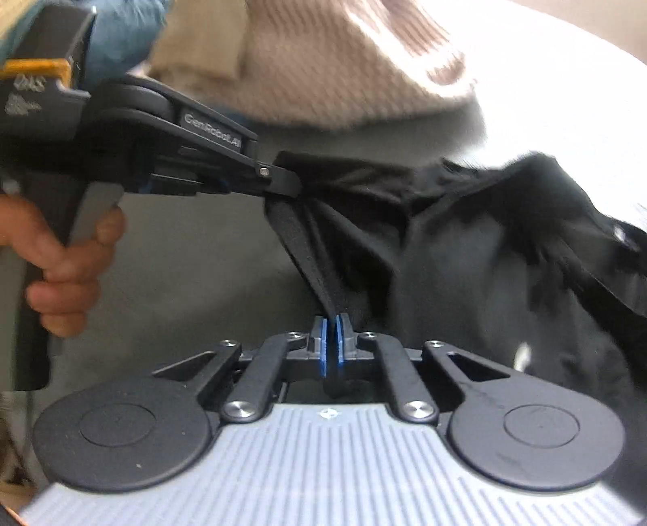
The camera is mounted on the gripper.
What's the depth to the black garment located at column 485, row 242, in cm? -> approx. 20.5 cm
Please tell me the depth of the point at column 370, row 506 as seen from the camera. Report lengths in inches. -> approx. 1.5 in
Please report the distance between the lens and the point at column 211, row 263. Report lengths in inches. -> approx. 10.3 in
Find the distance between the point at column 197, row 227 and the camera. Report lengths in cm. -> approx. 29.1 cm
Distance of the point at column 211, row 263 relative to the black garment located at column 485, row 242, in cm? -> approx. 23.2 cm
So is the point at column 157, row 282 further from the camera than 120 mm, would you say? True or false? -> true
